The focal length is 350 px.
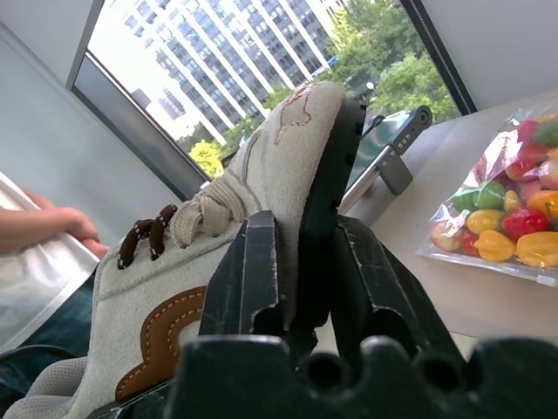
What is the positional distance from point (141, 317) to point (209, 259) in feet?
0.093

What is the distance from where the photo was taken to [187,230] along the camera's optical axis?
0.392 ft

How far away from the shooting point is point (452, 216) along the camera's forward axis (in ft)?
1.157

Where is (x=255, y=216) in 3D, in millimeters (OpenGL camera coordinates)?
(-5, -2, -99)

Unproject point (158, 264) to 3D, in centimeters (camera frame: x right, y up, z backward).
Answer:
(-4.0, -1.9, -11.9)

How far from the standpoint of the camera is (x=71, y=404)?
11.0 cm

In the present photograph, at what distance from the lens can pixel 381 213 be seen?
0.504 metres

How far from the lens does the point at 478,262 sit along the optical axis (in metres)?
0.310

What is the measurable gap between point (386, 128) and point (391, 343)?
55.7 cm

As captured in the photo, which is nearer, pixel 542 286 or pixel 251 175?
pixel 251 175

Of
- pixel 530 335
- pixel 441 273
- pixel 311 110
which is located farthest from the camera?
pixel 441 273

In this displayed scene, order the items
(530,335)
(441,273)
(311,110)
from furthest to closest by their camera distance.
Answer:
(441,273), (530,335), (311,110)

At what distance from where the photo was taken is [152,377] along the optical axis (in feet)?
0.344

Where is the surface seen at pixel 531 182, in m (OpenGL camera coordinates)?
(0.228, 0.023, -0.300)

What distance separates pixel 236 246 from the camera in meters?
0.081

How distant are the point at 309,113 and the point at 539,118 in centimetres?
35.9

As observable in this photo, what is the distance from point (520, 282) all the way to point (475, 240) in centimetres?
5.5

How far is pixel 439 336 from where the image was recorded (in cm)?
6.8

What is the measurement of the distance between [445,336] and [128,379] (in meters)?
0.091

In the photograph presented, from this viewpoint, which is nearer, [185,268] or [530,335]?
[185,268]

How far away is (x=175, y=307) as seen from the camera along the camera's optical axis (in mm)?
109

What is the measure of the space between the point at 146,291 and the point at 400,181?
466 mm

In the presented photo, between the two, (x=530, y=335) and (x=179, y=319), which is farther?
(x=530, y=335)
